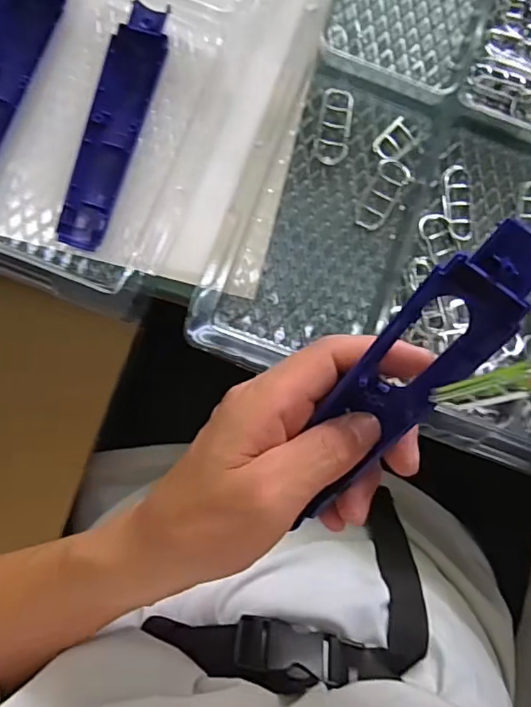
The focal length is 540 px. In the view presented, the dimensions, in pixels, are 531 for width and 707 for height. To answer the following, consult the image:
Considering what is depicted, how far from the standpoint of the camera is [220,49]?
34.9 centimetres

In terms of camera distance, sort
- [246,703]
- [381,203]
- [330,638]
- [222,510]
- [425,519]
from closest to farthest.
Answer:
1. [222,510]
2. [246,703]
3. [330,638]
4. [381,203]
5. [425,519]

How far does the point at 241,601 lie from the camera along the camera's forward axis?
1.115ft

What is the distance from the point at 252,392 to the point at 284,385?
15mm

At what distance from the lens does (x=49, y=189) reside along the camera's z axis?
1.187ft

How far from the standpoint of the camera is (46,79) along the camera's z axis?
1.144 ft

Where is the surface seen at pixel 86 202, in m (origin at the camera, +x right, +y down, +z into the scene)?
(-0.118, -0.101, 0.350)

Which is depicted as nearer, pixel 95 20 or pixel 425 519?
pixel 95 20

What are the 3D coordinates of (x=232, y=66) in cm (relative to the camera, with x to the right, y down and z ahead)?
(-2.3, -19.9, 35.7)

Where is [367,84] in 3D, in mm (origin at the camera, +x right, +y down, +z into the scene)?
(73, -192, 367)

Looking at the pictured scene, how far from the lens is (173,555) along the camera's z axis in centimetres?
22.9

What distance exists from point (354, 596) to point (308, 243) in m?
0.227

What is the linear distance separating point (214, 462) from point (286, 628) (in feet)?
0.513

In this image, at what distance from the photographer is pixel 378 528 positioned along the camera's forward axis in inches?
16.13

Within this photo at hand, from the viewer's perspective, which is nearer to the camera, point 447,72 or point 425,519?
point 447,72

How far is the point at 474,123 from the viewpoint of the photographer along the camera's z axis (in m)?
0.370

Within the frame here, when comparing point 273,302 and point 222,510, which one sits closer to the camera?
point 222,510

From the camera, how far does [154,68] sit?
1.122 ft

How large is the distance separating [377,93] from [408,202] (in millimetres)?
83

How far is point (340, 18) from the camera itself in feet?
1.201

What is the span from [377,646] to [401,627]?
21 millimetres

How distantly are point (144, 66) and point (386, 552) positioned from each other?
37.3 cm

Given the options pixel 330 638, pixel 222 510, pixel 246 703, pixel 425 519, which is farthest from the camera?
pixel 425 519
